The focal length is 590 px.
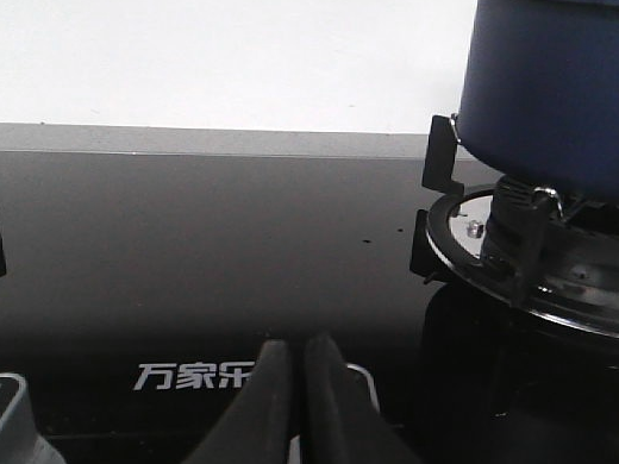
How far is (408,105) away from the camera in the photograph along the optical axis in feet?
1.875

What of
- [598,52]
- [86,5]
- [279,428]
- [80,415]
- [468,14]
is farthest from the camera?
[468,14]

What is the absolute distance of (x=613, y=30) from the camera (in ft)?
0.760

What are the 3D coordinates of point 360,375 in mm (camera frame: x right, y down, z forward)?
(21, 58, 241)

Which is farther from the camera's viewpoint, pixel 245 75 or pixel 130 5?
pixel 245 75

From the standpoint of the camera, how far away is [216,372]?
0.240 meters

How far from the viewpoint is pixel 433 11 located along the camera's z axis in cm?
53.3

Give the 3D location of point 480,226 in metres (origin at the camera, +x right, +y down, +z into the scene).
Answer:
(0.101, -0.003, 0.349)

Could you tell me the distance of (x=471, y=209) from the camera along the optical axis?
377 mm

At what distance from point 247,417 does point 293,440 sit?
0.035 m

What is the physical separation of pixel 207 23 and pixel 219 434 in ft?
1.607

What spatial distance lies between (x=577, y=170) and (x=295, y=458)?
0.665ft

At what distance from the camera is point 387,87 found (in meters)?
0.561

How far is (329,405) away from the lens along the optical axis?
88 millimetres

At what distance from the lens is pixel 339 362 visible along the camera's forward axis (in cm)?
10.1

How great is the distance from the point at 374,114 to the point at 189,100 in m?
0.178

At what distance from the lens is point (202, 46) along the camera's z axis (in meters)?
0.523

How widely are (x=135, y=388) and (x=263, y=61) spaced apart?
14.83 inches

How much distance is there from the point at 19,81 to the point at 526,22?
1.442ft

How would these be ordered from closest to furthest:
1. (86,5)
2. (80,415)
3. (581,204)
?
(80,415), (581,204), (86,5)

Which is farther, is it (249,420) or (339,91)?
(339,91)

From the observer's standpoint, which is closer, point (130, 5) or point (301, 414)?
point (301, 414)

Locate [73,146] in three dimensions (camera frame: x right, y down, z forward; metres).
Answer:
(-0.195, -0.070, 0.482)
